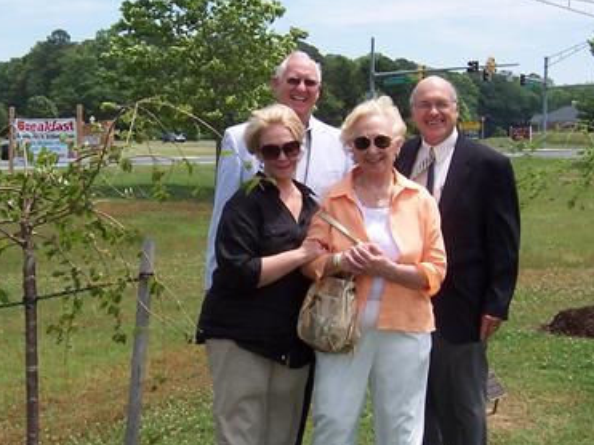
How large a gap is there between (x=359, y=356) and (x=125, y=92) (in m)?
24.3

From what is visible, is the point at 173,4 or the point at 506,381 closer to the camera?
the point at 506,381

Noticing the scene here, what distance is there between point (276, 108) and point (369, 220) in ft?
2.04

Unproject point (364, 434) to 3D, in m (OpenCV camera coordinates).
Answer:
(0.42, 1.32, 5.80)

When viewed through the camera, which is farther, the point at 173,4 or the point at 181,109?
the point at 173,4

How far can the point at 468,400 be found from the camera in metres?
4.49

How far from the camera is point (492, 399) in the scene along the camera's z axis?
6.09m

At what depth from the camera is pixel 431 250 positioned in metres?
4.00

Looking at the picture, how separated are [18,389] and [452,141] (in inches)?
166

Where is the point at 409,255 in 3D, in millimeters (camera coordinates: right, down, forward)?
(471, 139, 3948)

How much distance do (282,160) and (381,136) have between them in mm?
427

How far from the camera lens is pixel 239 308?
13.1 feet

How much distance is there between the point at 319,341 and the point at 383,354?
33cm

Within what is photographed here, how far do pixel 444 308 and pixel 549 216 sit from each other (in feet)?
56.8

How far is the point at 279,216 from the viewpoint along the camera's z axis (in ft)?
13.0

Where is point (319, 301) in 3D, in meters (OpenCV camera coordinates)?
(0.09, 0.33, 3.90)

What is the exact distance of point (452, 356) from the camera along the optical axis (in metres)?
4.46

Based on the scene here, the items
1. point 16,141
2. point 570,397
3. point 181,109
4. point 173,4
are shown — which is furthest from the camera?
point 173,4

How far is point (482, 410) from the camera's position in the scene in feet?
15.0

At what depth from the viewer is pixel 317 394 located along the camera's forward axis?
13.4 feet

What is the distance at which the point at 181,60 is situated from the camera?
25.4 meters

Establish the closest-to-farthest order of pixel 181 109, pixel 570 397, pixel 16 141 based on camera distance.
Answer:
pixel 181 109 → pixel 16 141 → pixel 570 397

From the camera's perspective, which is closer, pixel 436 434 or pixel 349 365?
pixel 349 365
